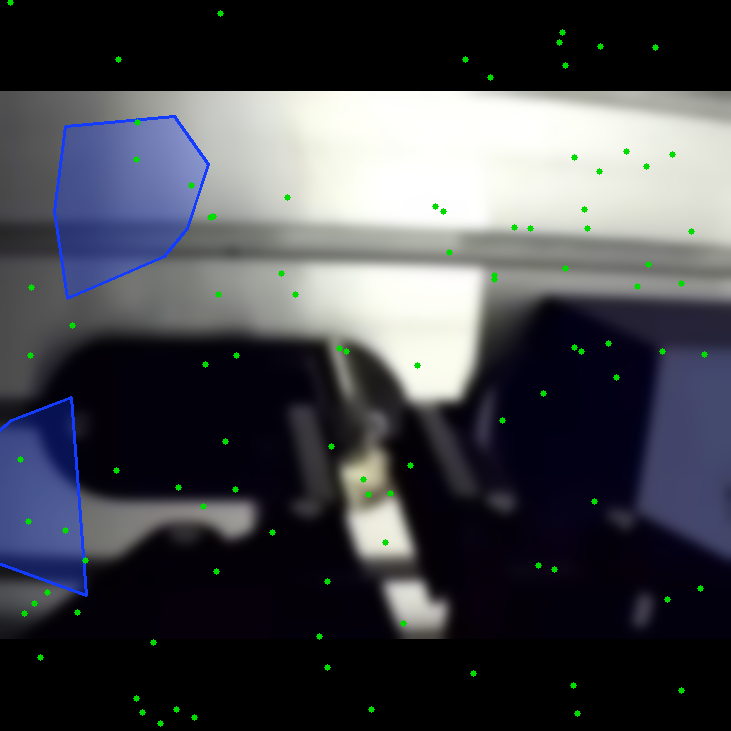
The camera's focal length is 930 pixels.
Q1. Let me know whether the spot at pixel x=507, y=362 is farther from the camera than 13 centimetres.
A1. Yep

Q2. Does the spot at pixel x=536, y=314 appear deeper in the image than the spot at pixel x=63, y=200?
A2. Yep

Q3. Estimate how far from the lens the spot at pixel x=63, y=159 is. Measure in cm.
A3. Approx. 23.8 centimetres

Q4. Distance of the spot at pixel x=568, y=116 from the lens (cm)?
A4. Approx. 26.5 centimetres

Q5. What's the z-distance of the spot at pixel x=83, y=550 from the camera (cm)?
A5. Approx. 26.6 centimetres

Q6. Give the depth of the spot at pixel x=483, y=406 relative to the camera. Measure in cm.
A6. Approx. 27.0 centimetres

